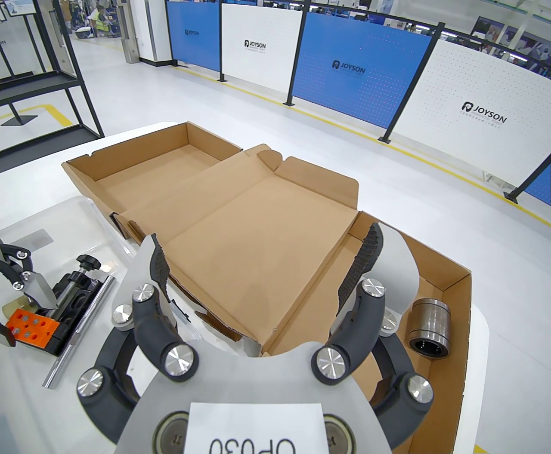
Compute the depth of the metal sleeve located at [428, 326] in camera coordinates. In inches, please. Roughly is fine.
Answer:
11 in
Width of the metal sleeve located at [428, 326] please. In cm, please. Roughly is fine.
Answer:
6 cm
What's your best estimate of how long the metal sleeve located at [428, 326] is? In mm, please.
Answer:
83 mm
